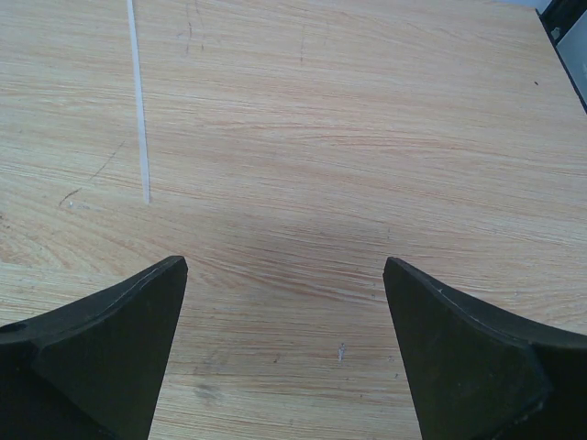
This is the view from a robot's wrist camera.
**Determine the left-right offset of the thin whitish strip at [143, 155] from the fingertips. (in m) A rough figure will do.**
0.09 left

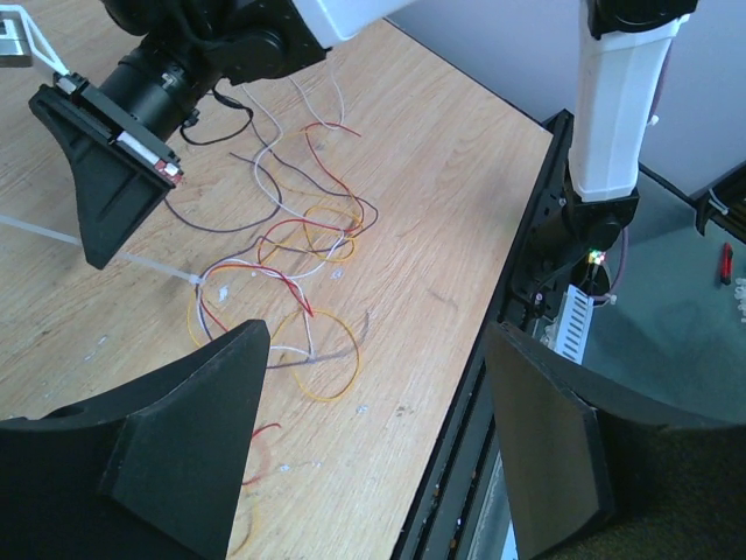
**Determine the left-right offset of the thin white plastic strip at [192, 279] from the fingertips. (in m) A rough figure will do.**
0.16 left

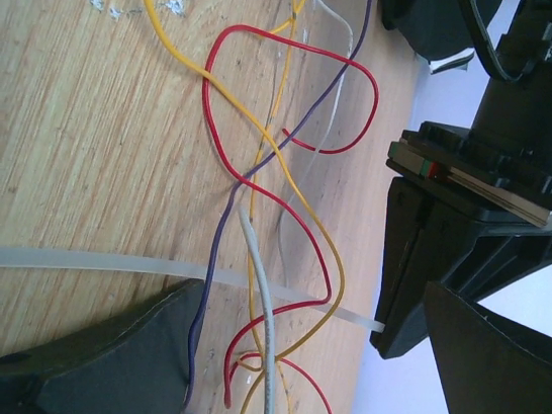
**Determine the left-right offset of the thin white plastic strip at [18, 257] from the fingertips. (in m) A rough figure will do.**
0.06 left

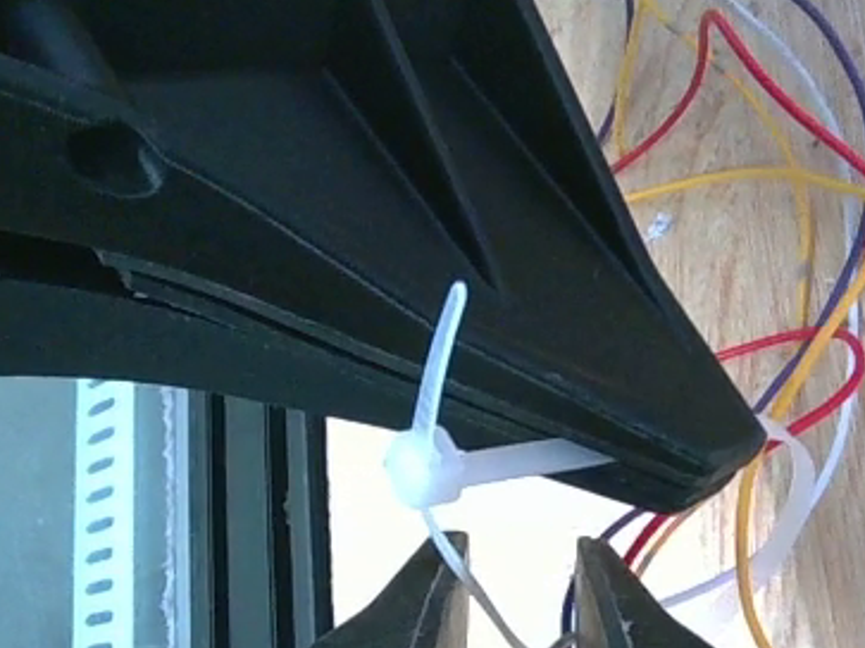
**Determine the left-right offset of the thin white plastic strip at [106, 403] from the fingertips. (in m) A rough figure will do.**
0.16 left

